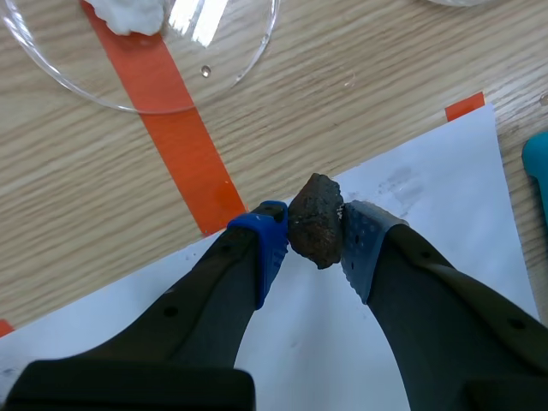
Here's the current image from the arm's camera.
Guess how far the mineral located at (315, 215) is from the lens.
12.6 centimetres

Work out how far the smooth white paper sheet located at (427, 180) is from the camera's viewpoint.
14.9 centimetres

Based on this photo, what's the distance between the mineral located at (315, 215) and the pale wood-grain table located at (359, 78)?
5.9 centimetres

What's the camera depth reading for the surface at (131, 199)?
12.8 centimetres

